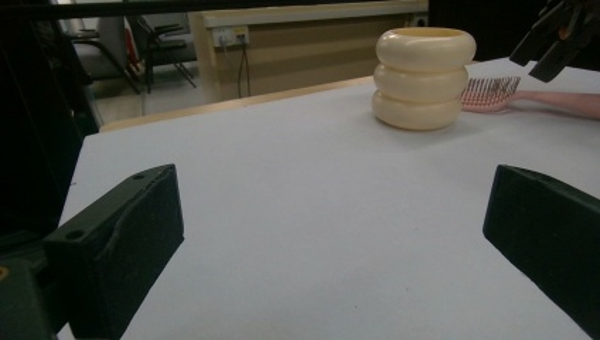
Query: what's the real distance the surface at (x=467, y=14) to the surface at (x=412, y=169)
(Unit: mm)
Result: 1360 millimeters
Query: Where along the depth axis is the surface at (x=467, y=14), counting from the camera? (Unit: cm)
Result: 130.1 centimeters
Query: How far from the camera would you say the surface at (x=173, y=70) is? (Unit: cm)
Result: 364.0 centimeters
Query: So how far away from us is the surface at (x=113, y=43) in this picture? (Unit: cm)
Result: 295.9 centimeters
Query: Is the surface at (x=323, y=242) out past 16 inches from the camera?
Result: no
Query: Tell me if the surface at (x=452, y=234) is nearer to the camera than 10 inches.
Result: yes
